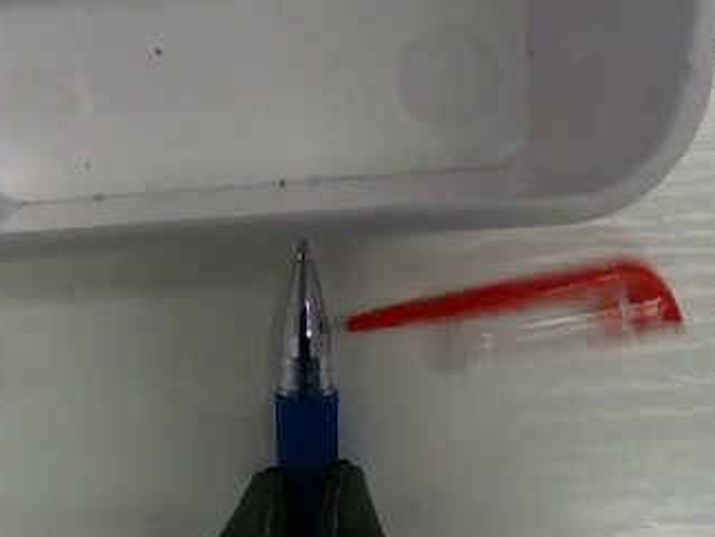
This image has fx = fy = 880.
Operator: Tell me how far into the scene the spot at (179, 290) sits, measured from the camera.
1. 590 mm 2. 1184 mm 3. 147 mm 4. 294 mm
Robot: 3. 147 mm
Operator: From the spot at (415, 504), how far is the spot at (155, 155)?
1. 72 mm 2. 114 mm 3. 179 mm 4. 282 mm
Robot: 1. 72 mm
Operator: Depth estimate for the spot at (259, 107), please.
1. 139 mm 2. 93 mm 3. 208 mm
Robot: 1. 139 mm
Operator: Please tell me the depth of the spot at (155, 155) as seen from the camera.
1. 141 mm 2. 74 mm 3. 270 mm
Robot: 1. 141 mm
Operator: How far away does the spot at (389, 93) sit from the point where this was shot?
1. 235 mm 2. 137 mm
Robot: 2. 137 mm
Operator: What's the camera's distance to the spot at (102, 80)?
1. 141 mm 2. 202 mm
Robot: 1. 141 mm
